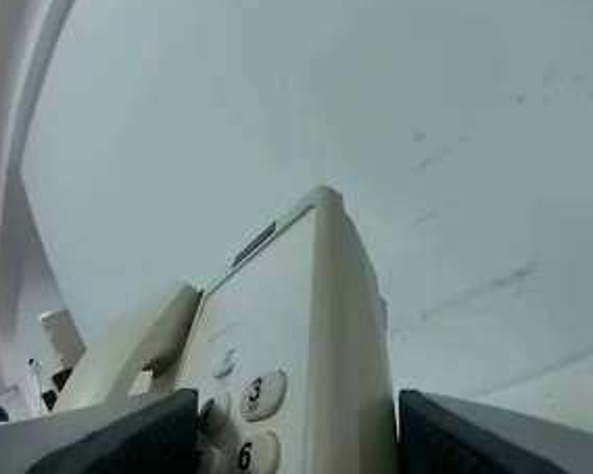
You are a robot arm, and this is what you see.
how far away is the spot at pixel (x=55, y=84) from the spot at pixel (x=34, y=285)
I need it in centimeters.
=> 220.3 centimetres
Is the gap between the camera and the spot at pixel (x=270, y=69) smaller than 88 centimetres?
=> yes
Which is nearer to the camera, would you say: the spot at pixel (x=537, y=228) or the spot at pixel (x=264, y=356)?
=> the spot at pixel (x=264, y=356)
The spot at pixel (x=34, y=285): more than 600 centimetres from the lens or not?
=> no
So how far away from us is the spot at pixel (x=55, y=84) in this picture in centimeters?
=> 86.6 centimetres
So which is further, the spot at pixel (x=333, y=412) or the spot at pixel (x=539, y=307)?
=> the spot at pixel (x=539, y=307)
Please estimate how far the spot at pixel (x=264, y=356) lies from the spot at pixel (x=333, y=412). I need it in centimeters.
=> 3.4 centimetres
